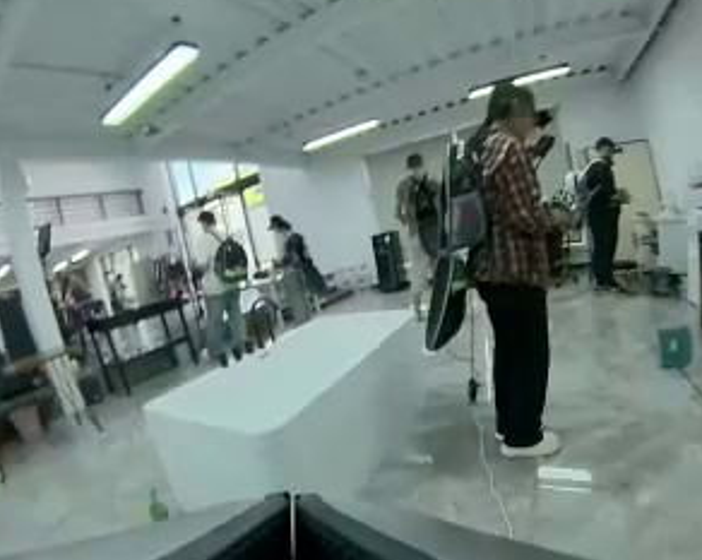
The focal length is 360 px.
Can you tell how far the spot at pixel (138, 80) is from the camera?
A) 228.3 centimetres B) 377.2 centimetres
A

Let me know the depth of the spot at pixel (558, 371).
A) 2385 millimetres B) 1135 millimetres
A

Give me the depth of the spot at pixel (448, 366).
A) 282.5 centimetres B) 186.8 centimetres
A

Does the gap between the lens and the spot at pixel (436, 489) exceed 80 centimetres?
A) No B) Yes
B

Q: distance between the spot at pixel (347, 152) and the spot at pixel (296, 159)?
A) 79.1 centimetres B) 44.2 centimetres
A

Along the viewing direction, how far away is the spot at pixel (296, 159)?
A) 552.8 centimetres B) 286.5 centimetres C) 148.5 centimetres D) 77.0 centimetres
A

